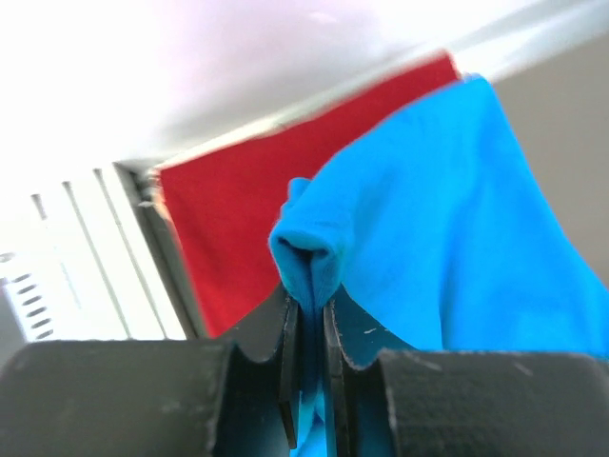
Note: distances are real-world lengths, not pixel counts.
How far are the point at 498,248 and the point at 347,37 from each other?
21.2 centimetres

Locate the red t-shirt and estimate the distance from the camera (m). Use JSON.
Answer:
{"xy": [228, 228], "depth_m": 0.274}

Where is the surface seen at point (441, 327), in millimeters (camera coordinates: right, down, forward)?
(72, 53, 201)

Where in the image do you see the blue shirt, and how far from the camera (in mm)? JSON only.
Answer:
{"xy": [447, 219], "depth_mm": 209}

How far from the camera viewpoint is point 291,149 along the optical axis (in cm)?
27.7

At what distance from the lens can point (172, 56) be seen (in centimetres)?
24.3

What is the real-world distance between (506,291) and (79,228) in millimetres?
347

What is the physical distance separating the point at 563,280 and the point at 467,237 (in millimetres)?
60

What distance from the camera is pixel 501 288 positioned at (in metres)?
0.21

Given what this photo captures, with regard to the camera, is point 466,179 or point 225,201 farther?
point 225,201

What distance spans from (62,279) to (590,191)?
49.1 cm

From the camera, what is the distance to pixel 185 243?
0.901 feet

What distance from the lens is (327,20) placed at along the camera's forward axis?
0.28m

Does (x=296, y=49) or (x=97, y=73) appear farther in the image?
(x=296, y=49)

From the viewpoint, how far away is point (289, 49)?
0.959ft

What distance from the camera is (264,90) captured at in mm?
337

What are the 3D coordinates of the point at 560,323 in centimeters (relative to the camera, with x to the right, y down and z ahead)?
(14.2, 5.3, 20.7)

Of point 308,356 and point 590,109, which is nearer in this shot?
point 308,356

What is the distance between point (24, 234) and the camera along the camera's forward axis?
334 mm
